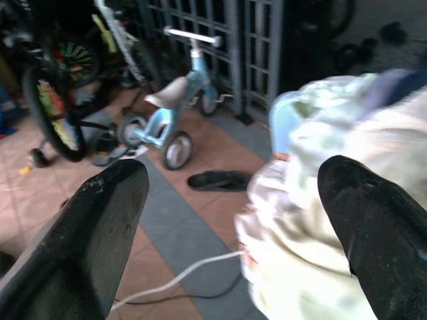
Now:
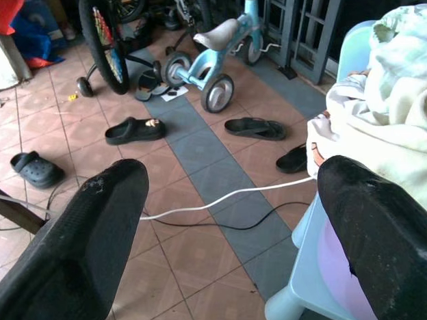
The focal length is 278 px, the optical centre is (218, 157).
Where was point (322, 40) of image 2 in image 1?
[270, 89]
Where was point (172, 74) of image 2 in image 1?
[128, 135]
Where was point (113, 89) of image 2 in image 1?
[67, 157]
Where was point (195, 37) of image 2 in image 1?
[146, 99]
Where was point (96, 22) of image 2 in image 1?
[43, 95]
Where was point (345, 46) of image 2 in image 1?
[276, 116]
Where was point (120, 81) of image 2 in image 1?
[75, 148]
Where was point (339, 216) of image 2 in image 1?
on the gripper
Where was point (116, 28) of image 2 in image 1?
[68, 95]
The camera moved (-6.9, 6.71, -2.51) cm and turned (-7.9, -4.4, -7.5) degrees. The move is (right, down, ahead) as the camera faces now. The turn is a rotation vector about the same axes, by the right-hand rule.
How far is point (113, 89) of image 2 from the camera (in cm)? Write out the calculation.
In image 1: (67, 157)
Lens distortion: small
With the camera's turn undone = (67, 157) rotated by (7.9, 4.4, 7.5) degrees = (95, 101)
Shift in x = 95 − 113 = -18 px
Pixels from centre = 95 − 218 = -123 px
Depth = (focal length × move right − pixels from centre × move ahead) ÷ shift = (278 × (-6.9) − (-123) × (-2.51)) ÷ (-18) = (-1918.2 − 308.73) ÷ (-18) = -2226.93 ÷ (-18) = 123.7 cm
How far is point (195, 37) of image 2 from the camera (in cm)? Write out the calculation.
In image 1: (146, 99)
Lens distortion: small
With the camera's turn undone = (146, 99) rotated by (7.9, 4.4, 7.5) degrees = (177, 51)
Shift in x = 177 − 195 = -18 px
Pixels from centre = 177 − 218 = -41 px
Depth = (focal length × move right − pixels from centre × move ahead) ÷ shift = (278 × (-6.9) − (-41) × (-2.51)) ÷ (-18) = (-1918.2 − 102.91) ÷ (-18) = -2021.11 ÷ (-18) = 112.3 cm
